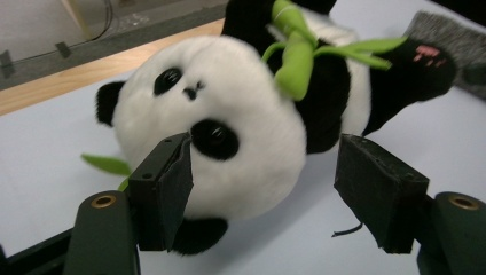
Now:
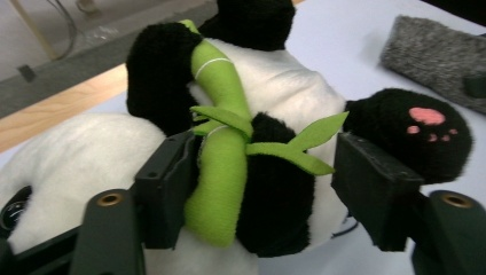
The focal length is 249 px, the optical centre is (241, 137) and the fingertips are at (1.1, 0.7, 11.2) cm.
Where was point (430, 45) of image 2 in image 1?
[440, 38]
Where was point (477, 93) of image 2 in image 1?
[474, 80]
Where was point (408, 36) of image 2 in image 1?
[423, 29]
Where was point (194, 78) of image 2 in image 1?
[272, 20]
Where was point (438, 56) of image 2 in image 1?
[447, 48]
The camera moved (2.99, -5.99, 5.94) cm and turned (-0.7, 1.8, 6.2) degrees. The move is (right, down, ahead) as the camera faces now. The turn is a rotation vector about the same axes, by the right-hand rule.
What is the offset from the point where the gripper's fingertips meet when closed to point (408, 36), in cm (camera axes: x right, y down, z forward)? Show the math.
In image 1: (423, 29)
Lens distortion: small
Without the rotation = (423, 29) rotated by (0.7, -1.8, -6.2) degrees = (400, 9)
Parallax in y = 9 - 36 = -27 px
Pixels from centre = 9 - 137 = -128 px
Depth = (focal length * move down - pixels from centre * move ahead) / parallax = (249 * (-5.99) - (-128) * 5.94) / (-27) = (-1491.51 - (-760.32)) / (-27) = -731.19 / (-27) = 27.1 cm
Right of the camera: about 18.4 cm
Down from the camera: about -11.1 cm
From the fingertips = (right, down, depth) - fingertips = (18.4, -11.1, 27.1) - (1.1, 0.7, 11.2) = (17.3, -11.8, 15.9) cm
Between the fingers? no
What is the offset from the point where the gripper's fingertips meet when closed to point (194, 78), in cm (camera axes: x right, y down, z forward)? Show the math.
In image 1: (272, 20)
Lens distortion: small
Without the rotation = (272, 20) rotated by (0.7, -1.8, -6.2) degrees = (251, 14)
Parallax in y = 14 - 78 = -64 px
Pixels from centre = 14 - 137 = -123 px
Depth = (focal length * move down - pixels from centre * move ahead) / parallax = (249 * (-5.99) - (-123) * 5.94) / (-64) = (-1491.51 - (-730.62)) / (-64) = -760.89 / (-64) = 11.9 cm
Right of the camera = (x - centre x) * depth / focal length = (194 - 241) * 11.9 / 249 = -2.2 cm
Down from the camera = (y - centre y) * depth / focal length = (78 - 137) * 11.9 / 249 = -2.8 cm
From the fingertips = (right, down, depth) - fingertips = (-2.2, -2.8, 11.9) - (1.1, 0.7, 11.2) = (-3.3, -3.5, 0.7) cm
Between the fingers? no
